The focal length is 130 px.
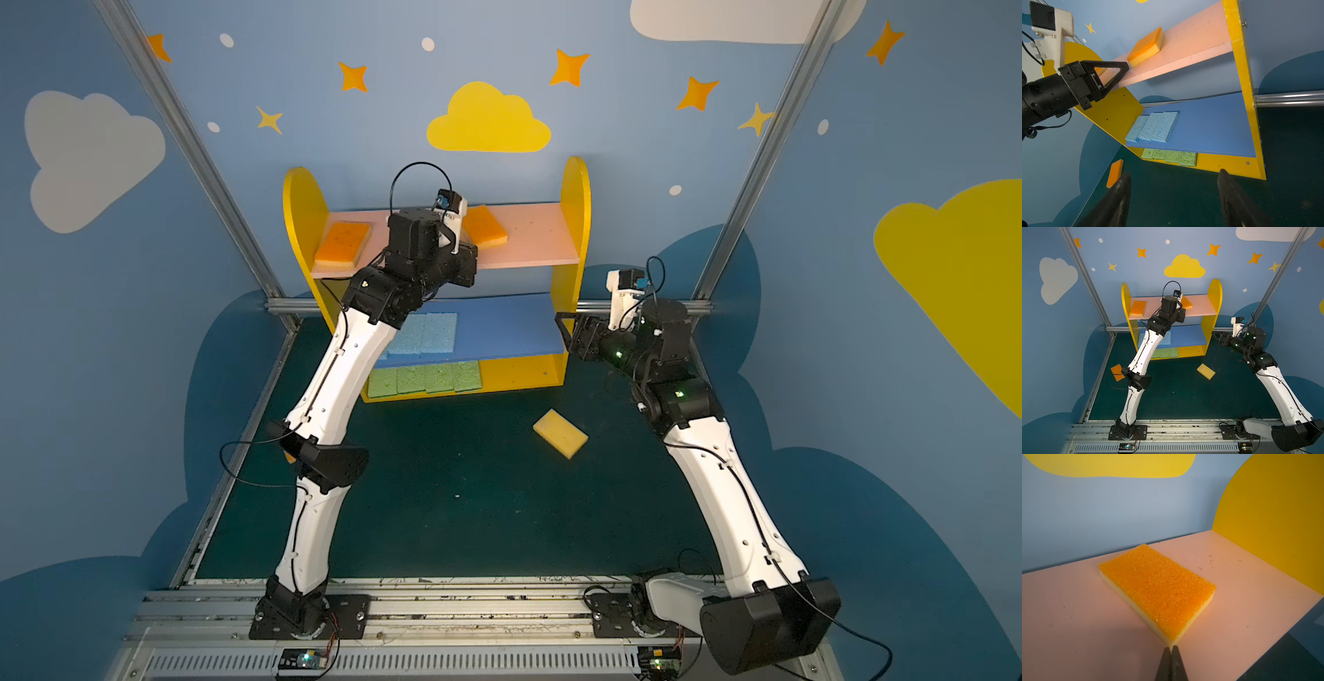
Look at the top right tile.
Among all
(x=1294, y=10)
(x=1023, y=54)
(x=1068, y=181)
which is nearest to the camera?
(x=1294, y=10)

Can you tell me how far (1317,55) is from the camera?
0.317 meters

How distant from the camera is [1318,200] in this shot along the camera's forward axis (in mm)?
311

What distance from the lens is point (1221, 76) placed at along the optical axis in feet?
1.580

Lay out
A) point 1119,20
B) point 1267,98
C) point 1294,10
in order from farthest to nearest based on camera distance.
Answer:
point 1119,20, point 1267,98, point 1294,10

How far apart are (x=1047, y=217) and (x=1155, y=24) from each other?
3.068ft

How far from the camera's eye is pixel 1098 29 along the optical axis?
549 millimetres

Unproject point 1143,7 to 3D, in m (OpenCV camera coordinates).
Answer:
(-0.097, -0.327, 0.397)

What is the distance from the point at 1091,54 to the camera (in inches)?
18.34

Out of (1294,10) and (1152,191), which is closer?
(1294,10)

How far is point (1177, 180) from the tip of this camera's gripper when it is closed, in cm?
45.6

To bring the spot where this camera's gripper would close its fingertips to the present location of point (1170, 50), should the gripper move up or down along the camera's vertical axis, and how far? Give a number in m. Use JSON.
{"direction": "up", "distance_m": 0.147}

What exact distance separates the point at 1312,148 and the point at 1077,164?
0.986m

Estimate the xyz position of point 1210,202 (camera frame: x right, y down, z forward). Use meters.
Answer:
(0.115, 0.256, 0.415)

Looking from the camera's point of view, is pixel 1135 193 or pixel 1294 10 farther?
pixel 1135 193

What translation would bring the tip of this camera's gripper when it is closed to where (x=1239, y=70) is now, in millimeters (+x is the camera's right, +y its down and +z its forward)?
(85, -95, 59)

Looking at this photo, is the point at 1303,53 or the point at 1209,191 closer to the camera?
the point at 1303,53

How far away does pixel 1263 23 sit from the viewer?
1.024 feet

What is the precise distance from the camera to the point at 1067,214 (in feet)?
2.252

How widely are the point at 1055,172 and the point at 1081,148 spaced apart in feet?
0.447

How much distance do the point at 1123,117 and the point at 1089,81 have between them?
37.6 cm

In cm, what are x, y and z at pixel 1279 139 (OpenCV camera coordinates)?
(34.0, 7.7, 41.5)

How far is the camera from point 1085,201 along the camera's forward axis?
742 mm

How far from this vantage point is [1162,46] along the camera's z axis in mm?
257

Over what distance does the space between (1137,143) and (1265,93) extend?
0.510 meters

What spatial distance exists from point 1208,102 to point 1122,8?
1.446 ft

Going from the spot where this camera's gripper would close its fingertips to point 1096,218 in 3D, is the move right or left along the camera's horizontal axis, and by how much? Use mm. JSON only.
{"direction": "left", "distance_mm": 33}
